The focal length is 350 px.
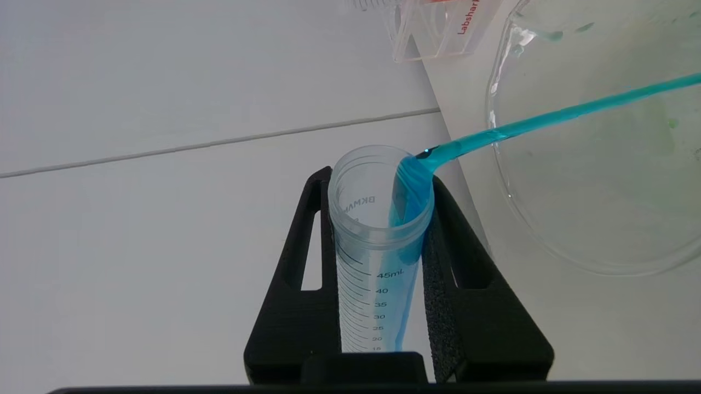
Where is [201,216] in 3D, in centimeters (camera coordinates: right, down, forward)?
(-15.4, 2.3, 37.4)

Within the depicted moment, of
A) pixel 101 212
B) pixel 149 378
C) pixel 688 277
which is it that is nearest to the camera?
pixel 688 277

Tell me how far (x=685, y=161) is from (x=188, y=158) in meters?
0.411

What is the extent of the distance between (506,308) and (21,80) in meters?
0.562

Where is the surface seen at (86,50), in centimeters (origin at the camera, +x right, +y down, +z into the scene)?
(-32.0, -17.7, 43.0)

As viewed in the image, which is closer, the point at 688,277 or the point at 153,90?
the point at 688,277

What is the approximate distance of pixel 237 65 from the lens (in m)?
0.431

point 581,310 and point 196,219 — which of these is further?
point 196,219

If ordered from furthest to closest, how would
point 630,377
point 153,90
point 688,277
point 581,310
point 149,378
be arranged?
point 153,90, point 149,378, point 581,310, point 630,377, point 688,277

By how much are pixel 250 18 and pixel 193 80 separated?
11.2 centimetres

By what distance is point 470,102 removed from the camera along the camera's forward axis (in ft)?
1.137

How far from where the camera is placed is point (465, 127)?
0.365m

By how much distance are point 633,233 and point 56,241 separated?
497 mm

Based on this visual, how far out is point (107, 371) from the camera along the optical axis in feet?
1.056

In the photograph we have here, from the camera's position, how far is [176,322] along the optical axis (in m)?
0.339

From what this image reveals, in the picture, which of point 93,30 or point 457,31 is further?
point 93,30

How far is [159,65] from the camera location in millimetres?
427

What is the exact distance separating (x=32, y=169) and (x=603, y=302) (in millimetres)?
551

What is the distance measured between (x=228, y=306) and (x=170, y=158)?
177 mm

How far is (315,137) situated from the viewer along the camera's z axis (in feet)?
1.337

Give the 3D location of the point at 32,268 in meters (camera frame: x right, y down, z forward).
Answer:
(-0.315, 0.075, 0.350)

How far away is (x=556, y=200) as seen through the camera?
10.96 inches

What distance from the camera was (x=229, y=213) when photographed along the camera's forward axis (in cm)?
37.6
